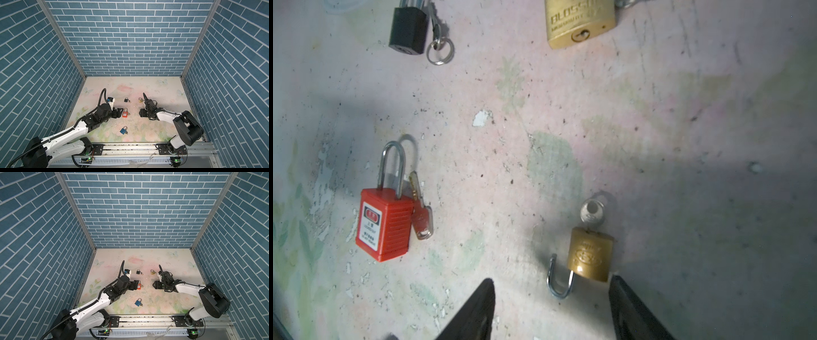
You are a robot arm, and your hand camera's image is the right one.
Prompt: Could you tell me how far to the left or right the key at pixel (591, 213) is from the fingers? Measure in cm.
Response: right 2.2

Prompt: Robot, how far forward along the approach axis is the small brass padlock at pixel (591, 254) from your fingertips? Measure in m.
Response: 0.006

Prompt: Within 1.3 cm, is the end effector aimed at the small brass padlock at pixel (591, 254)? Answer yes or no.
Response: no

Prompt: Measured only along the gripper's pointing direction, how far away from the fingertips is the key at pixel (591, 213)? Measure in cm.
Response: 1.8

